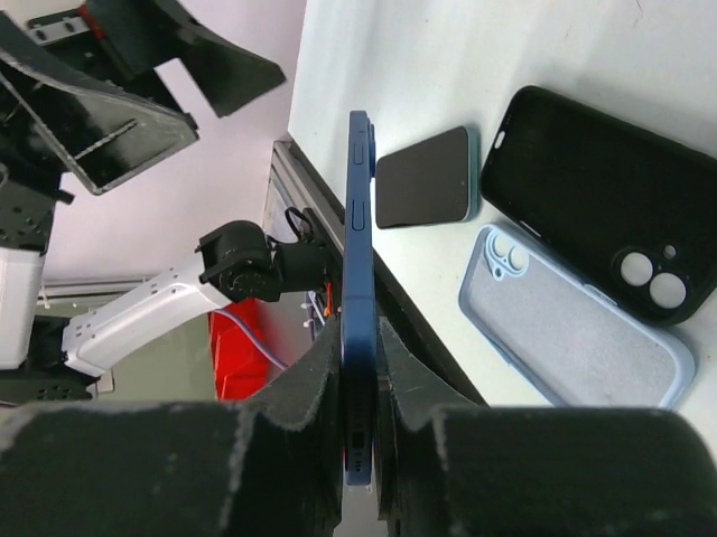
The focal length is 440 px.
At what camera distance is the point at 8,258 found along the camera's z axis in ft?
1.239

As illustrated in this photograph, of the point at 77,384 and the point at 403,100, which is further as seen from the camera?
the point at 77,384

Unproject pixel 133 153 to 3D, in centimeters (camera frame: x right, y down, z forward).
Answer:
(-13.5, -6.9, 25.5)

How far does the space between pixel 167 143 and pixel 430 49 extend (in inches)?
9.25

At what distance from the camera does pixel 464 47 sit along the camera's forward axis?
0.327 m

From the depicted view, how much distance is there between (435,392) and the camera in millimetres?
81

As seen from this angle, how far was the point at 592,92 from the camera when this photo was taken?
0.775ft

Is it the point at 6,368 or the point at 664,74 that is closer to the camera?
the point at 664,74

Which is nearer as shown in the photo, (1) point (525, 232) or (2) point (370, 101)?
(1) point (525, 232)

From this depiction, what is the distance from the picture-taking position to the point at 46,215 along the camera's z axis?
36.0cm

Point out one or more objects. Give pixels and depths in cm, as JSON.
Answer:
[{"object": "slim blue phone", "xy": [359, 201], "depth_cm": 13.5}, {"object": "pale-blue soft case", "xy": [577, 336], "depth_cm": 24.8}]

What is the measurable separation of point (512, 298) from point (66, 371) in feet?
1.602

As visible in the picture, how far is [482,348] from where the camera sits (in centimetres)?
32.4

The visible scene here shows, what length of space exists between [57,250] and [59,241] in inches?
0.78

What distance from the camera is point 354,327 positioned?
10.0cm

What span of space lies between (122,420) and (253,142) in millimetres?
782

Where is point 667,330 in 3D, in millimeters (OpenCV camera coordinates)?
(144, 28, 205)

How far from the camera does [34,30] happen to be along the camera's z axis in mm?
253
